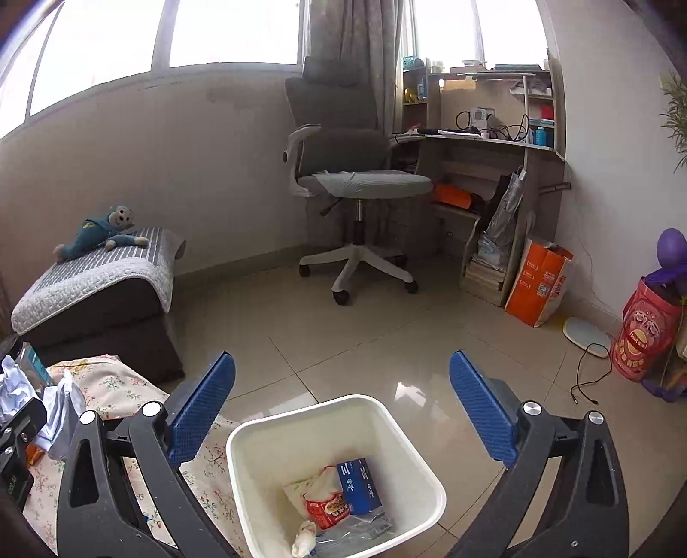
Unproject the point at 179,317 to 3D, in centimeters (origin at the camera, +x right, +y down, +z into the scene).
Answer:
(-68.8, 15.2, 94.8)

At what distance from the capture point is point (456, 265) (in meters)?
1.411

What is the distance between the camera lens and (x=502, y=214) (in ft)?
2.834

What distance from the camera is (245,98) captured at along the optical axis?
3.143 ft

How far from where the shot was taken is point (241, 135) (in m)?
1.030

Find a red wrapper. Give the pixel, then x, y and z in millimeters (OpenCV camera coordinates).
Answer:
(326, 506), at (-30, 379, 324)

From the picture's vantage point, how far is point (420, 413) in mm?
597

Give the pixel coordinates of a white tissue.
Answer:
[305,538]

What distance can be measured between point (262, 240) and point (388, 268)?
652 millimetres

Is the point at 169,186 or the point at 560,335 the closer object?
the point at 560,335

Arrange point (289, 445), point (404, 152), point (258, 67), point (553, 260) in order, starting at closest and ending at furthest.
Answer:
point (289, 445), point (553, 260), point (258, 67), point (404, 152)

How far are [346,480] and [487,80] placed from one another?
1.750 m

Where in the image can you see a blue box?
(358, 485)

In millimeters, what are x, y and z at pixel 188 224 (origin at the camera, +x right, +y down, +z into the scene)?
(-717, -259, 1053)

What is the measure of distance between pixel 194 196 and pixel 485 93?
1.599m

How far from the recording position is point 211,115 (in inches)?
35.74

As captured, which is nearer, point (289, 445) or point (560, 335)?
point (289, 445)

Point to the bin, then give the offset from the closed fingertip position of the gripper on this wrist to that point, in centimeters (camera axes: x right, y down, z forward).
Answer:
(240,447), offset (-13.5, 17.9, 14.7)

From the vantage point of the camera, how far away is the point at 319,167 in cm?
108.9

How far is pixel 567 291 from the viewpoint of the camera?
2.992 feet

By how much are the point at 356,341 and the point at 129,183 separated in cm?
115.0
